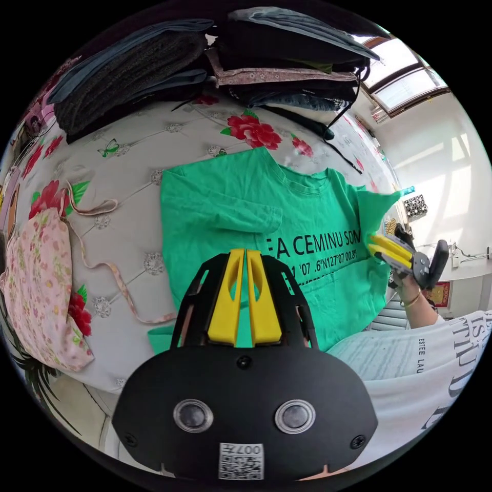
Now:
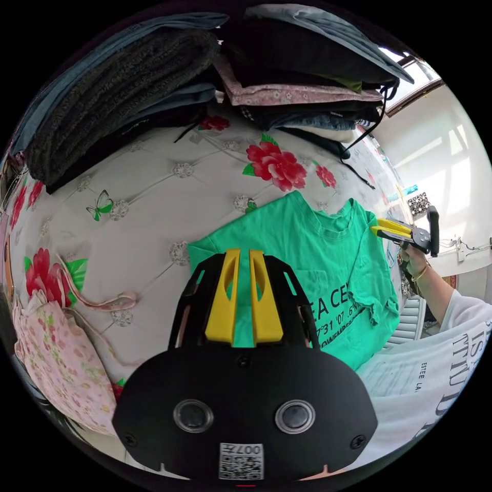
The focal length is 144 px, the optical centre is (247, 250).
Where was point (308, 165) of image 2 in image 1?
[285, 136]
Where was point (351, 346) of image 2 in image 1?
[322, 308]
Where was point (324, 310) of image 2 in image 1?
[285, 252]
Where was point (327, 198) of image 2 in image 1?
[299, 162]
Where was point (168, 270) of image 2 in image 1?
[146, 188]
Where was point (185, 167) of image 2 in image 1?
[175, 126]
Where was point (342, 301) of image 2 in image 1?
[308, 251]
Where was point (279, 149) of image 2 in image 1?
[258, 121]
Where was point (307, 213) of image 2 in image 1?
[270, 164]
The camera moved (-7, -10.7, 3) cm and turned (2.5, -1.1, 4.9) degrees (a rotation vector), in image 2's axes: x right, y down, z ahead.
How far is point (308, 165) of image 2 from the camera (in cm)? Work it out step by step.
Match in image 1: (285, 136)
Lens distortion: too large to triangulate
Estimated depth ≈ 32.2 cm
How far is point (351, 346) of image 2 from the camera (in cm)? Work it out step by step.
Match in image 1: (322, 308)
Lens distortion: too large to triangulate
Estimated depth ≈ 24.2 cm
